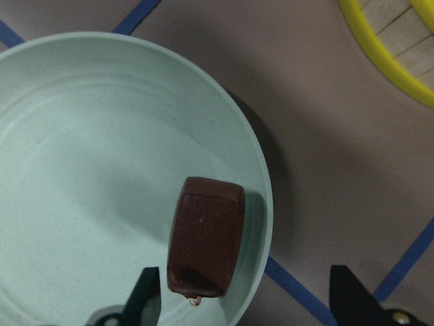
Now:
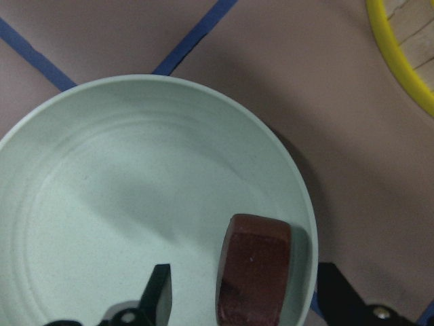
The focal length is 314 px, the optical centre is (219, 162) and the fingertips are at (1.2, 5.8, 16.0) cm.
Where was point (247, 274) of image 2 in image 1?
[196, 235]
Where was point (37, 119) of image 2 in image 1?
out of view
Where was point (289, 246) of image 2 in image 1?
[242, 209]
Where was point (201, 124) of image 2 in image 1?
[159, 88]
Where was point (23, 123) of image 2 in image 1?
out of view
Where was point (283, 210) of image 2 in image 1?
[241, 177]
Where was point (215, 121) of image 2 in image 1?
[173, 85]
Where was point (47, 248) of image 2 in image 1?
out of view
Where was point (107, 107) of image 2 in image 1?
[59, 68]
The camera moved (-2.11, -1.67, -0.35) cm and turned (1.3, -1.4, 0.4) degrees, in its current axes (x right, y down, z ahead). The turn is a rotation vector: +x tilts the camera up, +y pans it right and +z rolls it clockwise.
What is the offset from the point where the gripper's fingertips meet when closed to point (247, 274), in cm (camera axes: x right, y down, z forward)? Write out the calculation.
Same point in image 1: (196, 235)
Lens distortion: small
Corrected for the turn = (196, 235) rotated by (-1.3, 1.4, -0.4) degrees = (204, 243)
Disparity in x = 204 − 247 = -43 px
Pixels from centre = 204 − 219 = -15 px
Depth = (focal length × move right − pixels from centre × move ahead) / disparity = (314 × (-2.11) − (-15) × (-0.35)) / (-43) = (-662.54 − 5.25) / (-43) = -667.79 / (-43) = 15.5 cm
Right of the camera = (x − centre x) × depth / focal length = (247 − 219) × 15.5 / 314 = 1.4 cm
Down from the camera = (y − centre y) × depth / focal length = (274 − 162) × 15.5 / 314 = 5.5 cm
Offset = (right, down, depth) − fingertips = (1.4, 5.5, 15.5) − (1.2, 5.8, 16.0) = (0.2, -0.3, -0.5) cm
Between the fingers? yes
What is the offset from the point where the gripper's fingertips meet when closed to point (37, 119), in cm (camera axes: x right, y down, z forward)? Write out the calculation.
Same point in image 1: out of view, so can't triangulate
Depth ≈ 17.6 cm
Right of the camera = (x − centre x) × depth / focal length = (37 − 219) × 17.6 / 314 = -10.2 cm
Down from the camera = (y − centre y) × depth / focal length = (119 − 162) × 17.6 / 314 = -2.4 cm
Offset = (right, down, depth) − fingertips = (-10.2, -2.4, 17.6) − (1.2, 5.8, 16.0) = (-11.4, -8.2, 1.6) cm
Between the fingers? no
